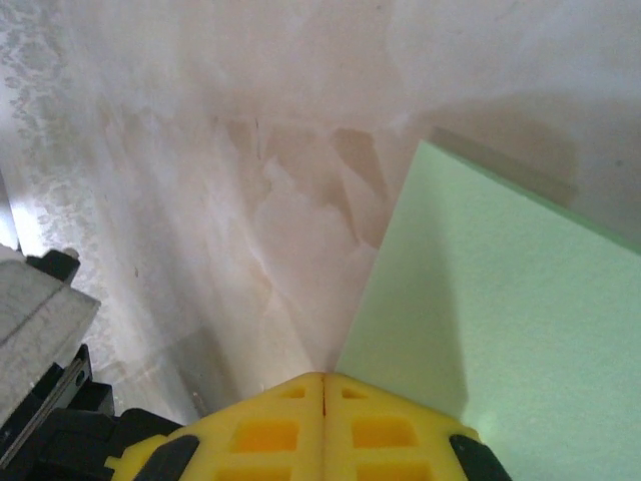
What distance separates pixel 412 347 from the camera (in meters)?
0.072

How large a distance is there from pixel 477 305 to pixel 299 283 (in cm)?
4.3

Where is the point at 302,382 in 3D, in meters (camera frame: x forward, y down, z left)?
(0.084, 0.029, 0.004)

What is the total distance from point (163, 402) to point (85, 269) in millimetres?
107

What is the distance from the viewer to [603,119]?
0.044 meters

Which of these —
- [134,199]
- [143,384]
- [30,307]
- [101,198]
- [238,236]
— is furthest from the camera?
[143,384]

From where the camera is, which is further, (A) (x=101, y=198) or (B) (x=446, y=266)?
(A) (x=101, y=198)

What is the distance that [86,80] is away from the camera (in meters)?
0.163

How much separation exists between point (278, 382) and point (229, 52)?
86 mm

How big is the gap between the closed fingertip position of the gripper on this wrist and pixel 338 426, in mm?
28

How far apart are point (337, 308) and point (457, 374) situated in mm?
28

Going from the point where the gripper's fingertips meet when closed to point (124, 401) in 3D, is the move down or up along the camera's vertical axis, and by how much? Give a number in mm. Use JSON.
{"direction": "down", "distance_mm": 73}

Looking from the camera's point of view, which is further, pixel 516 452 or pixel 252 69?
pixel 252 69

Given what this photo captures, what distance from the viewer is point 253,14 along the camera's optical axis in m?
0.081

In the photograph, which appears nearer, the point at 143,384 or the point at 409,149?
the point at 409,149

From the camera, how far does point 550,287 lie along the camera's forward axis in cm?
5.2

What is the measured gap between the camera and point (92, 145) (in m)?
0.178

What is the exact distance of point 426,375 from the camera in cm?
7.2

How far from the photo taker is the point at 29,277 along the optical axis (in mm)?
88

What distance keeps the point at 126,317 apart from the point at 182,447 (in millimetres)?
172

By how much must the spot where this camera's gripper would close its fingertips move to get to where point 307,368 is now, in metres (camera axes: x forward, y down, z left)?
(0.006, -0.004, 0.004)

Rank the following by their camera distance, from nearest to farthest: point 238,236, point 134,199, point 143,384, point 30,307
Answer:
point 30,307, point 238,236, point 134,199, point 143,384

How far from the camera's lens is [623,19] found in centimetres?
4.1

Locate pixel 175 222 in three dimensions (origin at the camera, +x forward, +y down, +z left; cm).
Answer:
(13.4, -0.7, 4.9)

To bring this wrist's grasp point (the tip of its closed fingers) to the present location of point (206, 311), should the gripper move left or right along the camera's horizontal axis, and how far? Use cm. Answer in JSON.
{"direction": "left", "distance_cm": 3.9}

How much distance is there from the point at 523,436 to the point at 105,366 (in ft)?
0.984

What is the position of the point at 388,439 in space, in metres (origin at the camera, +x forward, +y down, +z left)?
(0.072, 0.036, -0.012)
